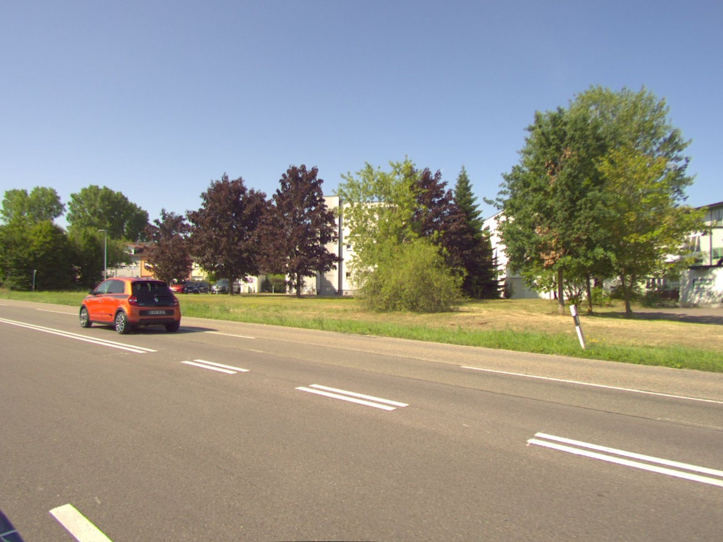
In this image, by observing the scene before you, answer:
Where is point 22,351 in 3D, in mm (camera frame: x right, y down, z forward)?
(-6980, 1611, 8806)

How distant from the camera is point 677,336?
12.9 metres

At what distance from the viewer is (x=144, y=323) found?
10674 mm

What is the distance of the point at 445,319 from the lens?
1738 centimetres

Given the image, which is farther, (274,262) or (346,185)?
(274,262)

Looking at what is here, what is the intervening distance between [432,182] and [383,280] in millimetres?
18854

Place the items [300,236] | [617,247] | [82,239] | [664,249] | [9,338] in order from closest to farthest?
[9,338], [617,247], [664,249], [300,236], [82,239]

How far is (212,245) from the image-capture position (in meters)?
39.4

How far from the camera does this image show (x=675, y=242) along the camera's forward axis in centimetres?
1863

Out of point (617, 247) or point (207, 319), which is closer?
point (207, 319)

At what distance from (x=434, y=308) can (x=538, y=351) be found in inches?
368

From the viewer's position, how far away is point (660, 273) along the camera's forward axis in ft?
70.6

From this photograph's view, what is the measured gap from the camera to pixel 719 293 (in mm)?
39525

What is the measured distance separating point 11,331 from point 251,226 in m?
28.2

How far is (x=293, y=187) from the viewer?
3349 cm

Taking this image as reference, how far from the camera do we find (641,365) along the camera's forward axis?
9207 mm

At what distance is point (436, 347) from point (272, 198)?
83.1 ft

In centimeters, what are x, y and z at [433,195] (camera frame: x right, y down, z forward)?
(563, -588, 3638)

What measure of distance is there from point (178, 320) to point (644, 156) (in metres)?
22.2

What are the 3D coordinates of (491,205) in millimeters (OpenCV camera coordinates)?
(6064, -3000, 21579)

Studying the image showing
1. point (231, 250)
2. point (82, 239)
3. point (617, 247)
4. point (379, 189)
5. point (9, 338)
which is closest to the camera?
point (9, 338)

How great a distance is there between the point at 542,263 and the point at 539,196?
13.5 ft
